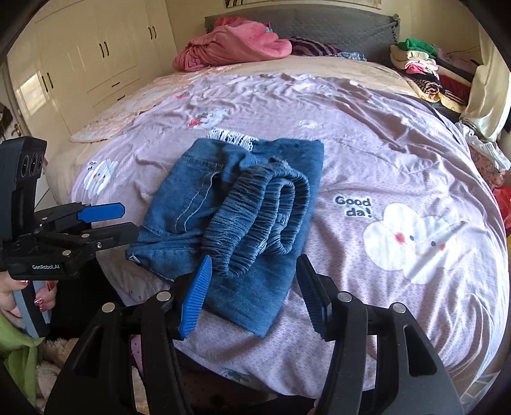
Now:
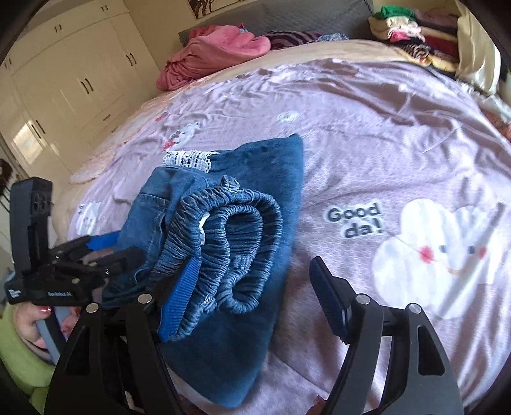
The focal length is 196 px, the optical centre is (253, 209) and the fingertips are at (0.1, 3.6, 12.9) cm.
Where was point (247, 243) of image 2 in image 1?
[284, 207]
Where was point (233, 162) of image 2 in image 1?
[271, 150]
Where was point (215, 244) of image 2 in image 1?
[270, 202]
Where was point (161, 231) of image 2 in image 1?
[212, 189]
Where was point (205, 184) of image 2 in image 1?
[254, 160]
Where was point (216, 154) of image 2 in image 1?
[257, 140]
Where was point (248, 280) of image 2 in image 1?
[284, 232]
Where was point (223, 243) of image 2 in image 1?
[276, 202]
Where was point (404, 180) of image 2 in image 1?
[390, 188]
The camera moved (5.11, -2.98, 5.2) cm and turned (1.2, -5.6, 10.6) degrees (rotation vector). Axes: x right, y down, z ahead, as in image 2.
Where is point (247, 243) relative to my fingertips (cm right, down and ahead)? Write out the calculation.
Match in image 1: (284, 207)
Lens distortion: small
Corrected for the turn = (284, 207) rotated by (-1.2, 5.6, -10.6) degrees = (303, 204)
Disparity in x = 303 - 247 = 56 px
Pixels from centre = 303 - 253 = 50 px
Depth = (focal length · move right - pixels from centre · move ahead) / disparity = (196 · 5.11 - 50 · 5.2) / 56 = (1001.56 - 260) / 56 = 741.56 / 56 = 13.2 cm
Right of the camera = (x - centre x) · depth / focal length = (247 - 253) · 13.2 / 196 = -0.4 cm
Down from the camera = (y - centre y) · depth / focal length = (243 - 209) · 13.2 / 196 = 2.3 cm
Offset = (right, down, depth) - fingertips = (-0.4, 2.3, 13.2) - (0.1, 3.6, 12.9) = (-0.5, -1.3, 0.3) cm
Between the fingers? maybe
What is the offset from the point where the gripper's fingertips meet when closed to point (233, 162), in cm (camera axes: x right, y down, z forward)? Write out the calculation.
Match in image 1: (271, 150)
Lens distortion: small
Corrected for the turn = (271, 150) rotated by (-1.2, 5.6, -10.6) degrees = (279, 150)
Disparity in x = 279 - 233 = 46 px
Pixels from centre = 279 - 253 = 26 px
Depth = (focal length · move right - pixels from centre · move ahead) / disparity = (196 · 5.11 - 26 · 5.2) / 46 = (1001.56 - 135.2) / 46 = 866.36 / 46 = 18.8 cm
Right of the camera = (x - centre x) · depth / focal length = (233 - 253) · 18.8 / 196 = -1.9 cm
Down from the camera = (y - centre y) · depth / focal length = (162 - 209) · 18.8 / 196 = -4.5 cm
Offset = (right, down, depth) - fingertips = (-1.9, -4.5, 18.8) - (0.1, 3.6, 12.9) = (-2.0, -8.1, 5.9) cm
Between the fingers? no
